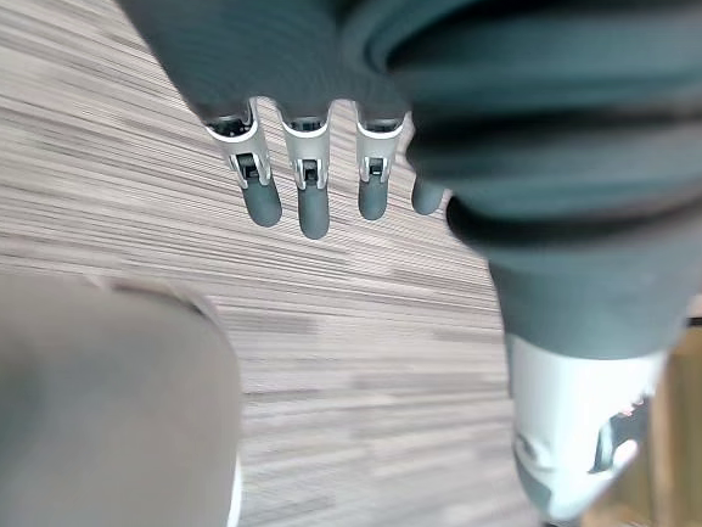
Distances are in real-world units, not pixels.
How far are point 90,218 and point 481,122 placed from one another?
1.784ft

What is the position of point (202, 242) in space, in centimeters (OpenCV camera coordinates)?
(-22.2, -3.1, 54.6)

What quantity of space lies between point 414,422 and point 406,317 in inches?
8.36

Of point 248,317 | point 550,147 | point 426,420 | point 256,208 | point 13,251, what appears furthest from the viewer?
point 426,420

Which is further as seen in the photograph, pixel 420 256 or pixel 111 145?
pixel 420 256

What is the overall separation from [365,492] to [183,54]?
73.2 cm

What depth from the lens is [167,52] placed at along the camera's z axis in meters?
0.072

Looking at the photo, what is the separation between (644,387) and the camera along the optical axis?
0.109 m

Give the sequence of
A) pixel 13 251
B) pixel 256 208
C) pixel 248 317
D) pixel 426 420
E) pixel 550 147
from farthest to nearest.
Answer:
pixel 426 420
pixel 248 317
pixel 13 251
pixel 256 208
pixel 550 147

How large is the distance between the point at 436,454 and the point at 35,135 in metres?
0.844

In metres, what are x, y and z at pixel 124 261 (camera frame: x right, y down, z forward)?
(-0.303, -0.003, 0.487)

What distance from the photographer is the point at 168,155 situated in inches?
21.17

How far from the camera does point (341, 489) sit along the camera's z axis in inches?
24.38

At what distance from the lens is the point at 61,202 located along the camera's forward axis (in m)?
0.458

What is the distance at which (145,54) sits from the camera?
1.770ft

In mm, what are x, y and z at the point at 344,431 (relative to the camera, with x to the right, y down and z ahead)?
(-11, 298, 640)

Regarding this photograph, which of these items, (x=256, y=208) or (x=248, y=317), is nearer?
(x=256, y=208)

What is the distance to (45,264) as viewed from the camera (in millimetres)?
441

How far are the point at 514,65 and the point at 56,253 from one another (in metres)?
0.551

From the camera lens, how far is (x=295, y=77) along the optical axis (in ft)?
0.254

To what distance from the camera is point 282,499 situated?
1.835 ft

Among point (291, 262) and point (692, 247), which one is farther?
point (291, 262)
